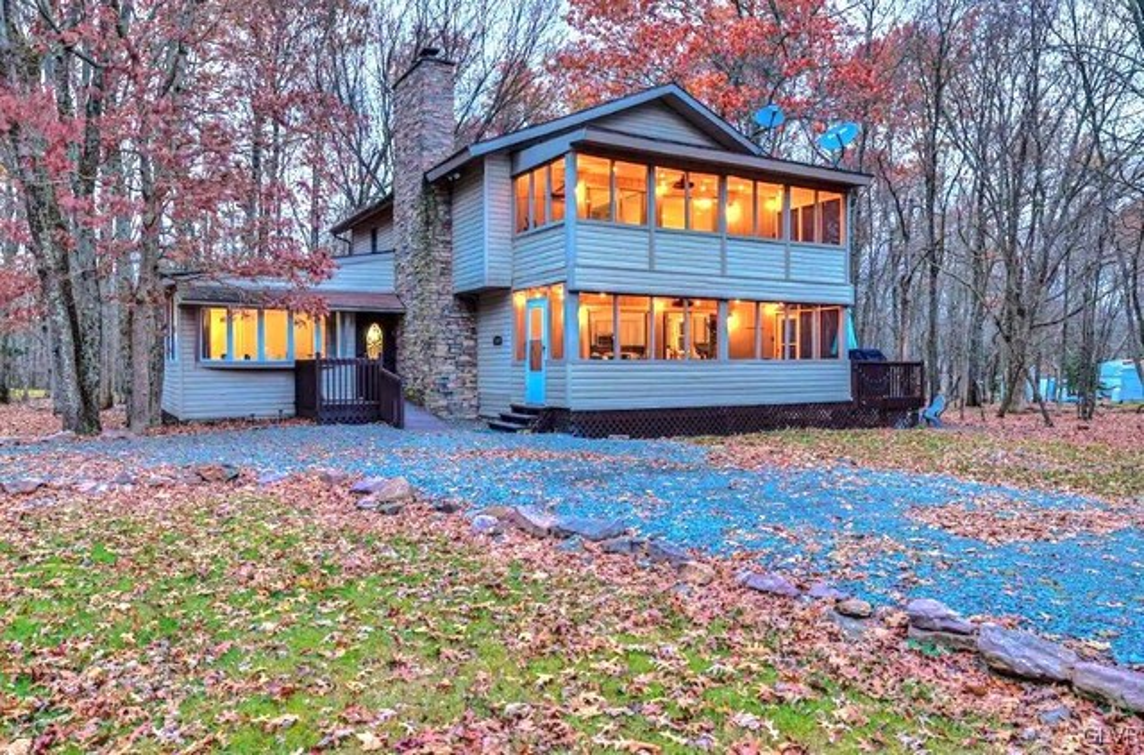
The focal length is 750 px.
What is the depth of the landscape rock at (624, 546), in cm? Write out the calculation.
Edges: (599, 544), (644, 544)
Actual size: about 36.4 cm
Size in the image = 644 - 599 = 45 px
Depth = focal length * actual size / size in the image = 750 * 36.4 / 45 = 606.7 cm
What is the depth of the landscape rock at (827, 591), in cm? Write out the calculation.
Edges: (807, 592), (849, 597)
Actual size: about 28.4 cm
Size in the image = sqrt((849 - 807)^2 + (597 - 592)^2) = 42 px
Depth = focal length * actual size / size in the image = 750 * 28.4 / 42 = 507.1 cm
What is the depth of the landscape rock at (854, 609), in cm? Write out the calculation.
Edges: (835, 604), (872, 612)
Actual size: about 24.1 cm
Size in the image = sqrt((872 - 835)^2 + (612 - 604)^2) = 38 px
Depth = focal length * actual size / size in the image = 750 * 24.1 / 38 = 475.7 cm
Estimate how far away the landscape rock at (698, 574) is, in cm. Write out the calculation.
Edges: (679, 568), (714, 578)
Actual size: about 26.1 cm
Size in the image = sqrt((714 - 679)^2 + (578 - 568)^2) = 36 px
Depth = focal length * actual size / size in the image = 750 * 26.1 / 36 = 543.8 cm
